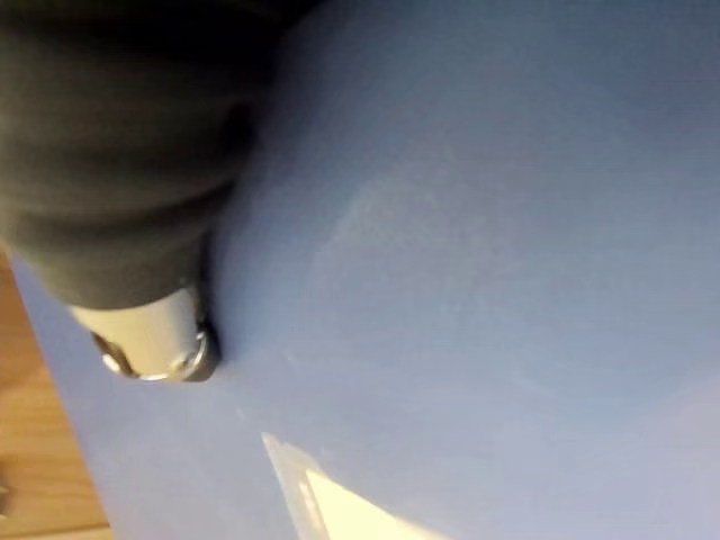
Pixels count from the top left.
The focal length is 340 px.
Quick one: depth of pixel [95, 276] in centimeters?
=> Pixel [95, 276] sits 7.8 cm from the camera.
Determine whether pixel [287, 89] is located at a distance greater than 9 cm from the camera. Write 1 for yes and 0 for no.
=> 0
Quick one: depth of pixel [113, 297] in centimeters?
=> The distance from the camera to pixel [113, 297] is 8.3 cm.
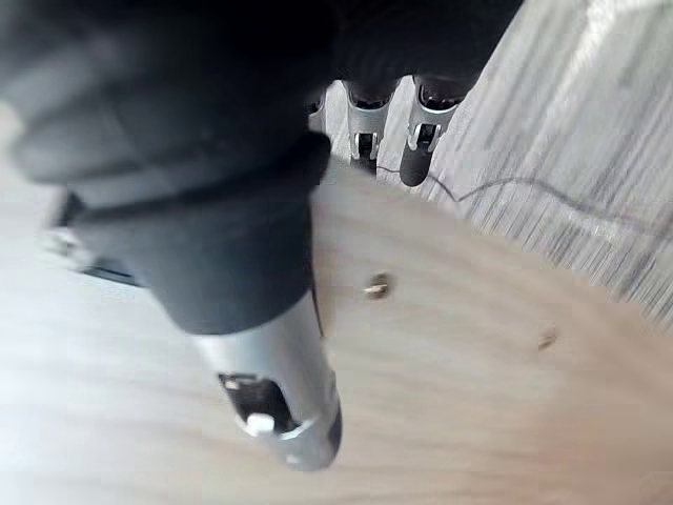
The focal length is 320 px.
Quick one: depth of pixel [603, 120] in centimeters?
=> Pixel [603, 120] sits 70.3 cm from the camera.
Determine whether pixel [211, 481] is located at a distance greater than 7 cm from the camera. Write 1 for yes and 0 for no.
=> 1
Quick one: depth of pixel [54, 336] in centimeters?
=> The distance from the camera to pixel [54, 336] is 8.1 cm.
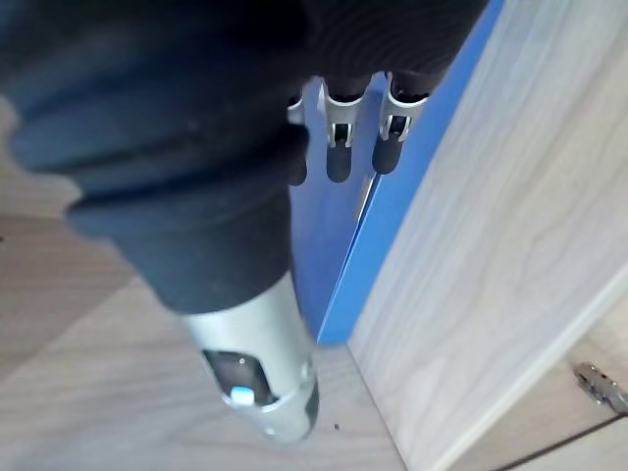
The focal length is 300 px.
Quick one: depth of pixel [603, 57] in centimeters?
=> Pixel [603, 57] sits 12.5 cm from the camera.
Determine whether pixel [160, 450] is located at a distance greater than 30 cm from the camera. Write 1 for yes and 0 for no.
=> 0
Quick one: depth of pixel [144, 219] in centimeters?
=> The distance from the camera to pixel [144, 219] is 4.9 cm.
